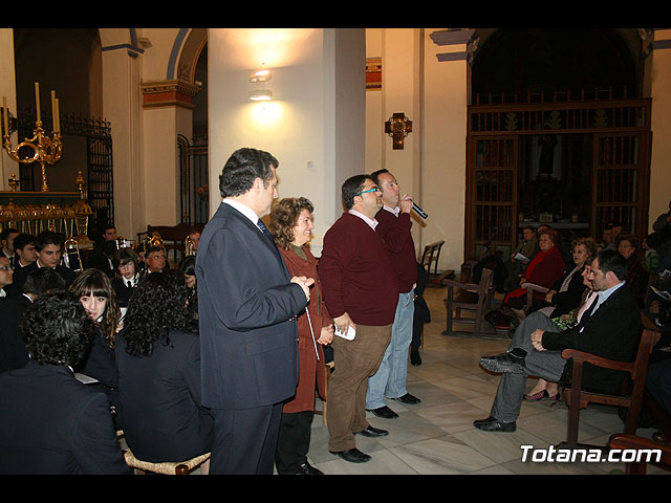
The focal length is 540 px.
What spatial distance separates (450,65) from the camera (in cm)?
996

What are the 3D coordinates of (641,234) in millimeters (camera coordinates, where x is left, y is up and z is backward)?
(-5398, 306, -9523)

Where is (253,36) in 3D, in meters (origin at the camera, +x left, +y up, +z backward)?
(0.91, 2.39, -5.99)

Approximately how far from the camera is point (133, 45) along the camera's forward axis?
37.7 ft

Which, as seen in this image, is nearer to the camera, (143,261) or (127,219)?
(143,261)

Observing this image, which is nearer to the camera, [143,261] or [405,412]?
[405,412]

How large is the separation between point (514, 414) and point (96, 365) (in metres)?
2.60

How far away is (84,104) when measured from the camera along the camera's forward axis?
1445 centimetres

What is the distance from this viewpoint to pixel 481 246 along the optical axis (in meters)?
10.4

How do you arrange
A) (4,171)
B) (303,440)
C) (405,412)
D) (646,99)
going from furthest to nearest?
(646,99) → (4,171) → (405,412) → (303,440)

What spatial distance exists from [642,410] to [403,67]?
7716mm

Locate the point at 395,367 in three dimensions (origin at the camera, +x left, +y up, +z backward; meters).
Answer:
(-0.46, -0.88, -4.07)

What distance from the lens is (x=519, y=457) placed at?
3.21 metres

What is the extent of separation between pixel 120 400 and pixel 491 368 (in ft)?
7.26

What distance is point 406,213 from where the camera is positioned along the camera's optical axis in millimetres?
3893

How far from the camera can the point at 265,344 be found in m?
2.07

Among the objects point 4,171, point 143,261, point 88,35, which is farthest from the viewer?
point 88,35

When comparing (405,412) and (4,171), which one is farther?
(4,171)

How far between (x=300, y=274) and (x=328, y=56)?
3.47 m

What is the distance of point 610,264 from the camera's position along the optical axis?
3.35m

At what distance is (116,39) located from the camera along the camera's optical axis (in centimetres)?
1142

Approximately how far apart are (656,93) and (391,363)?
8.29m

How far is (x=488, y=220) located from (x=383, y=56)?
364 centimetres
